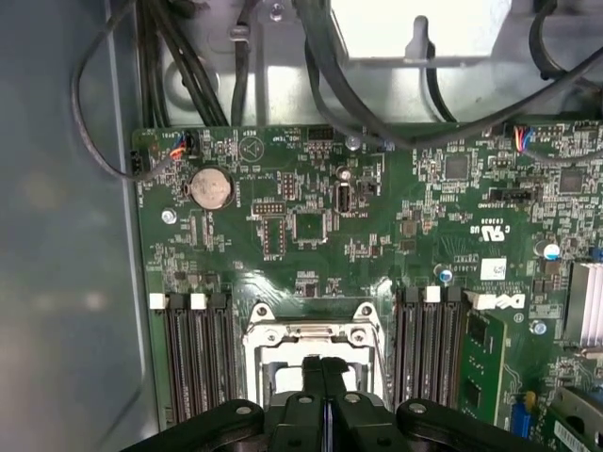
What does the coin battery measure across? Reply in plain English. About 0.8 in, judging by the image.
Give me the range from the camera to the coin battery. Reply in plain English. I'd say 7.2 in.
